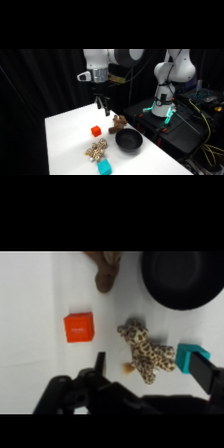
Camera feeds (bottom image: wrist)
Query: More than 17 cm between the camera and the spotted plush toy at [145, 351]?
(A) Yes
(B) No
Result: (A)
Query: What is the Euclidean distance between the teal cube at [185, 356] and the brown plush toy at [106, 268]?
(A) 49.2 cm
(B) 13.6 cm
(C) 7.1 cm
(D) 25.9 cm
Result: (D)
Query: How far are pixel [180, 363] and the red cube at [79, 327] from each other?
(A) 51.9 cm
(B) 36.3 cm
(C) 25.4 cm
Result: (C)
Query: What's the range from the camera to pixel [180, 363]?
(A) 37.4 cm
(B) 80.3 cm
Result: (A)
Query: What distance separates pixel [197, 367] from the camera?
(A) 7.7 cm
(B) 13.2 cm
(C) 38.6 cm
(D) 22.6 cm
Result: (B)
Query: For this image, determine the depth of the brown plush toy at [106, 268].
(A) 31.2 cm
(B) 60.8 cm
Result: (A)
